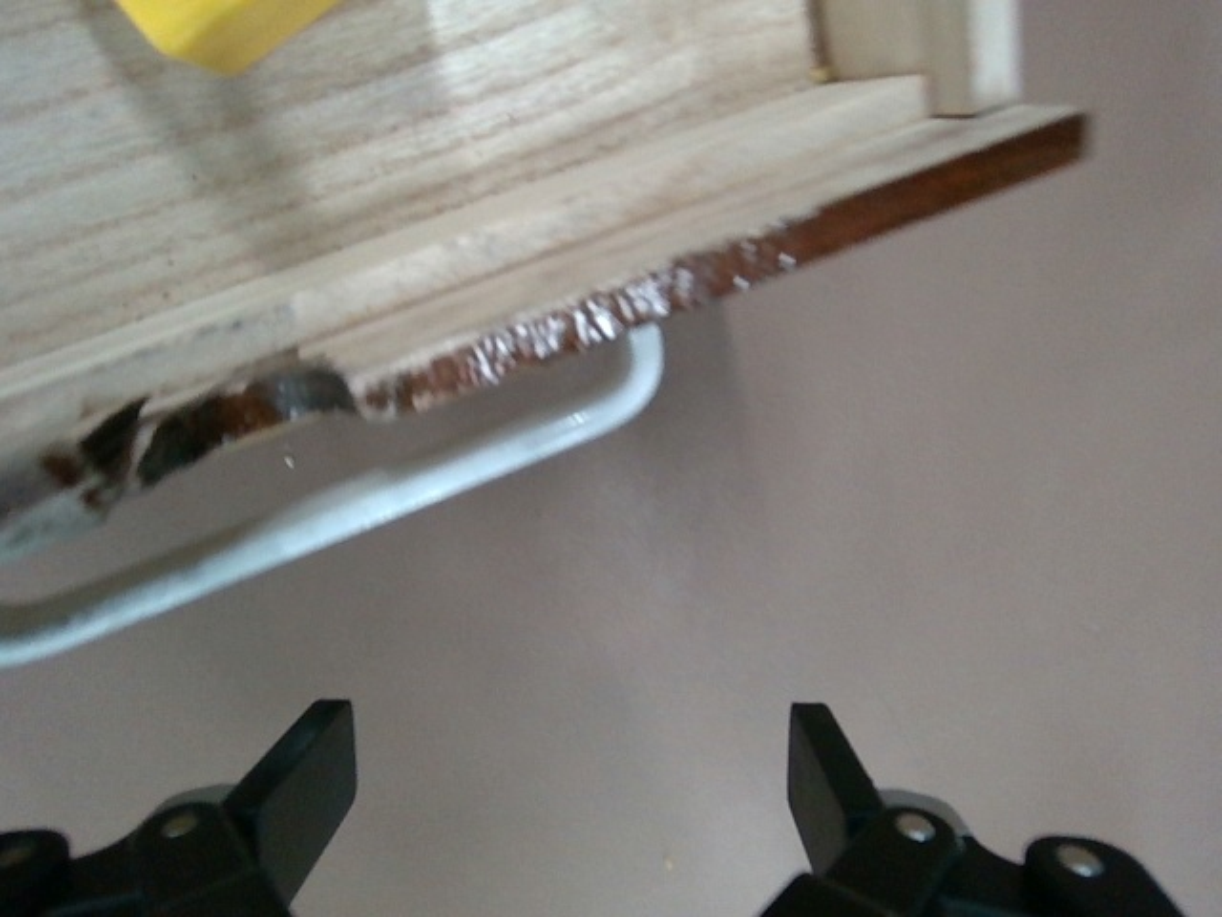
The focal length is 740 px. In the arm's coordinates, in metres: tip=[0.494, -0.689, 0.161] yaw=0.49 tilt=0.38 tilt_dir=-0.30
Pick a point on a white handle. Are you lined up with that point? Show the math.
White handle: at (52, 625)
Where the gripper would land: (484, 480)
Offset right in the picture ≈ -0.108 m
Offset up in the picture ≈ 0.028 m (measured in the arm's xy plane; from this camera angle, the point appears below the landing spot)
Picture right, in the arm's axes = (cos(yaw), sin(yaw)) = (cos(0.49), sin(0.49)) = (0.882, 0.471)
Picture up, in the arm's axes = (-sin(yaw), cos(yaw)) = (-0.471, 0.882)
Move = offset right × picture right + offset up × picture up = -0.108 × (0.882, 0.471) + 0.028 × (-0.471, 0.882) = (-0.108, -0.026) m
Target = tip + move = (0.494, -0.689) + (-0.108, -0.026) = (0.386, -0.715) m
Distance to move = √((-0.108)² + (-0.026)²) = 0.111 m
Lined up (within 0.02 m)? 0.111 ≥ 0.02, so no
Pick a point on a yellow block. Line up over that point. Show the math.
Yellow block: at (222, 37)
Where the gripper would land: (484, 480)
Offset right in the picture ≈ -0.058 m
Offset up in the picture ≈ 0.149 m
Picture right, in the arm's axes = (cos(yaw), sin(yaw)) = (cos(0.49), sin(0.49)) = (0.882, 0.471)
Picture up, in the arm's axes = (-sin(yaw), cos(yaw)) = (-0.471, 0.882)
Move = offset right × picture right + offset up × picture up = -0.058 × (0.882, 0.471) + 0.149 × (-0.471, 0.882) = (-0.121, 0.104) m
Target = tip + move = (0.494, -0.689) + (-0.121, 0.104) = (0.373, -0.585) m
Distance to move = √((-0.121)² + 0.104²) = 0.160 m
Lined up before the move (within 0.02 m)? 0.160 ≥ 0.02, so no
